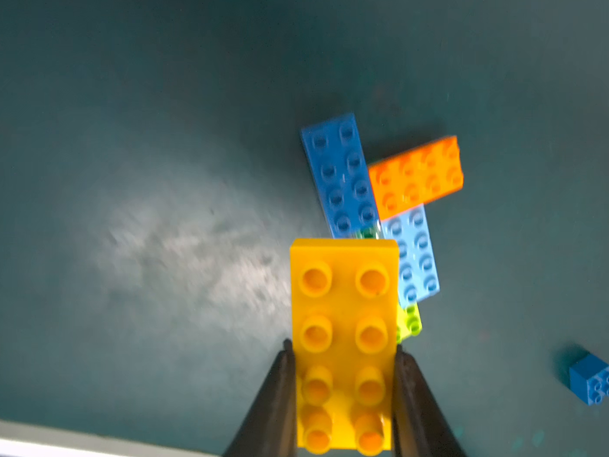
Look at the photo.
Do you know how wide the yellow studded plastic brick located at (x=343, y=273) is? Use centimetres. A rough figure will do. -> 3cm
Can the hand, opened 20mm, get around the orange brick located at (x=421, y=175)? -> No
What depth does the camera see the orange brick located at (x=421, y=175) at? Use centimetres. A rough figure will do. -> 18cm
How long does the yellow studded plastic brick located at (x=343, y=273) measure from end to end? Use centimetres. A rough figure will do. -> 6cm
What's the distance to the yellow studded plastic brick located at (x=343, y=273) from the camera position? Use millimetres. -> 85mm
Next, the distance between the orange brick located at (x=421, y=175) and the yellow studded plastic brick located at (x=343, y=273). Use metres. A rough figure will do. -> 0.12m
